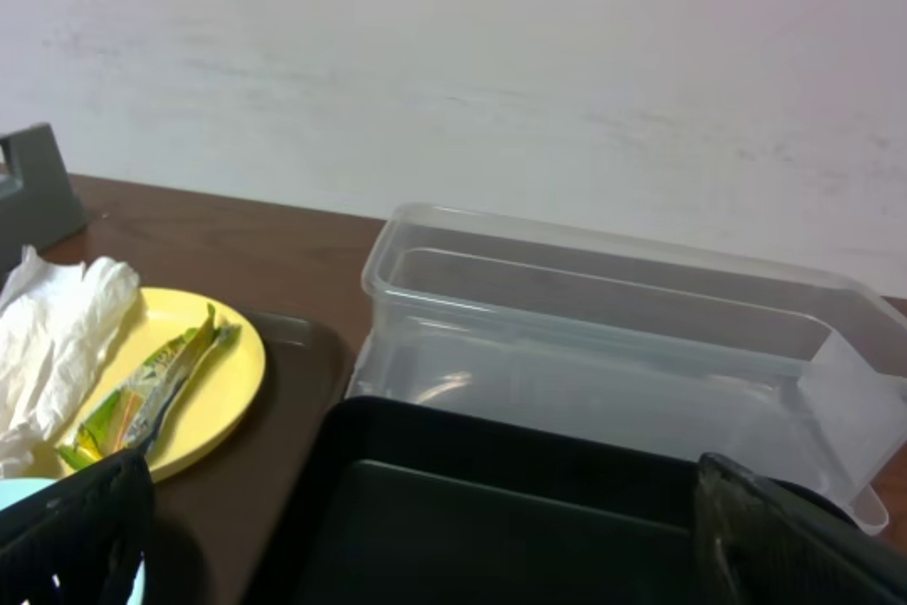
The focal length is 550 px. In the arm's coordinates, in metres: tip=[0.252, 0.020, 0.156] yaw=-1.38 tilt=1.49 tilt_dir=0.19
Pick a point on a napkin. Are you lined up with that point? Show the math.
Napkin: at (61, 305)
Going straight down, the gripper lands: below the image
Offset right in the image ≈ -0.223 m
Offset up in the image ≈ 0.239 m
Image right, in the arm's axes = (cos(yaw), sin(yaw)) = (cos(-1.38), sin(-1.38)) = (0.190, -0.982)
Image up, in the arm's axes = (-sin(yaw), cos(yaw)) = (0.982, 0.190)
Move = offset right × image right + offset up × image up = -0.223 × (0.190, -0.982) + 0.239 × (0.982, 0.190) = (0.192, 0.264) m
Target = tip + move = (0.252, 0.020) + (0.192, 0.264) = (0.444, 0.284) m
Length of the move = √(0.192² + 0.264²) = 0.326 m
Lined up (within 0.02 m)? 0.326 ≥ 0.02, so no
